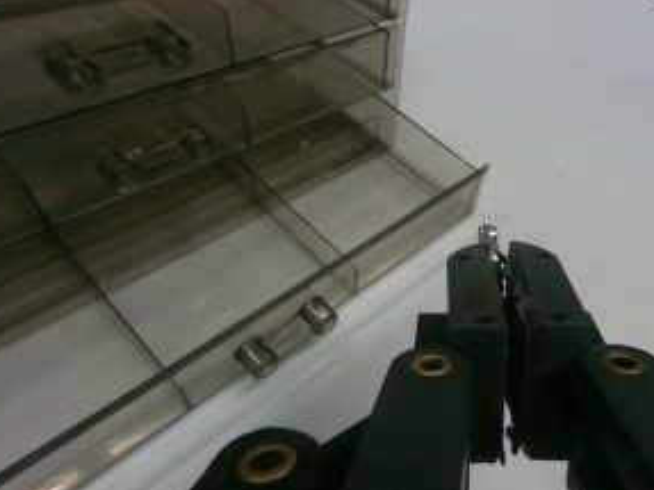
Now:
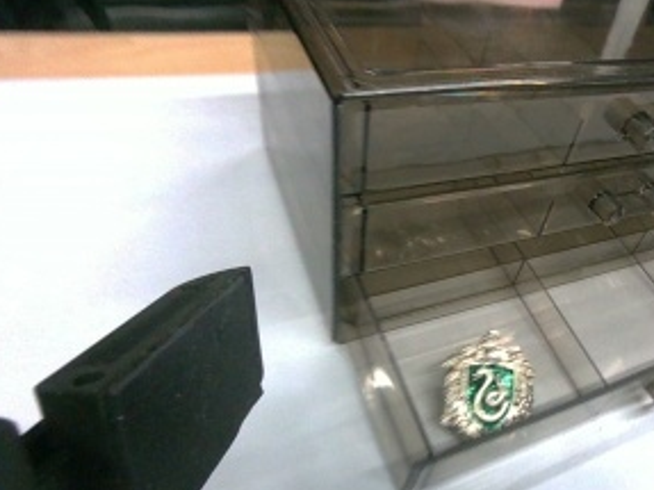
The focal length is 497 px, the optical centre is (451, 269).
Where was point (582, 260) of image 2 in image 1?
[182, 230]
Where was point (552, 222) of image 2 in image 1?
[54, 207]
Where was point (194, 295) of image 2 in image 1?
on the gripper
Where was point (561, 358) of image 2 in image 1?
[158, 354]
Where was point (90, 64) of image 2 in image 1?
out of view
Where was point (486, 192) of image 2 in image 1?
out of view
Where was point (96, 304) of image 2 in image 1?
out of view
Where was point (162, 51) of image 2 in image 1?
out of view
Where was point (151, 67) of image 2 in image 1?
out of view
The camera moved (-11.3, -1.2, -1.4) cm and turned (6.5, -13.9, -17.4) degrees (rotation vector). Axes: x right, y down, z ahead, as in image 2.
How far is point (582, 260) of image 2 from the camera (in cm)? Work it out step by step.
Same point in image 1: (182, 230)
Lens distortion: small
Without the rotation = (182, 230) rotated by (-6.5, 13.9, 17.4) degrees = (335, 233)
Parallax in x = 335 - 582 = -247 px
Pixels from centre = 335 - 451 = -116 px
Depth = (focal length * move right - pixels from centre * move ahead) / parallax = (497 * (-11.3) - (-116) * (-1.4)) / (-247) = (-5616.1 - 162.4) / (-247) = -5778.5 / (-247) = 23.4 cm
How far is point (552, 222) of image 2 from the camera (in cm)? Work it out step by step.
Same point in image 1: (54, 207)
Lens distortion: small
Without the rotation = (54, 207) rotated by (-6.5, 13.9, 17.4) degrees = (247, 186)
Parallax in x = 247 - 552 = -305 px
Pixels from centre = 247 - 451 = -204 px
Depth = (focal length * move right - pixels from centre * move ahead) / parallax = (497 * (-11.3) - (-204) * (-1.4)) / (-305) = (-5616.1 - 285.6) / (-305) = -5901.7 / (-305) = 19.3 cm
